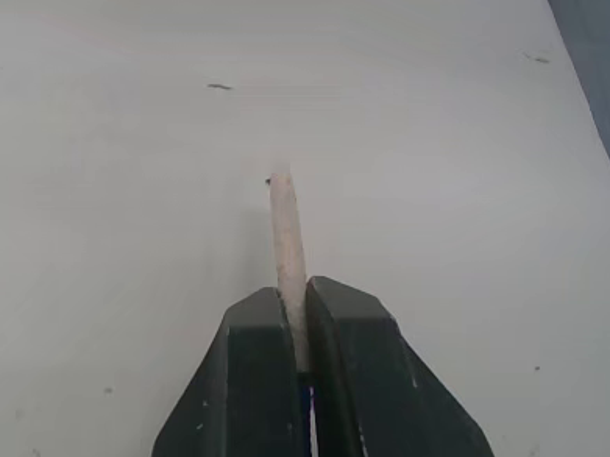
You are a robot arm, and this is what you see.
1. Tell me how much more distant the spot at pixel 173,309 is than the spot at pixel 242,370. Measure in metres. Tell me briefly.
Around 0.047 meters deeper.
2. Does the spot at pixel 364,451 or the spot at pixel 587,130 sit farther from the camera? Tell me briefly.
The spot at pixel 587,130.
3. From the camera, how far is the spot at pixel 111,264 (metres)? Tell me briefly.
Maybe 0.121 meters.
4. Depth of the spot at pixel 92,396 from the viewer (metres)? Tell me briefly.
About 0.104 meters from the camera.
5. Find the real distance, not the image one, between the spot at pixel 535,367 and the spot at pixel 111,264. Measure in metres. Tell me briefly.
Close to 0.087 meters.
6. Determine whether the spot at pixel 535,367 is located at a distance greater than 0.2 meters from the camera.
no
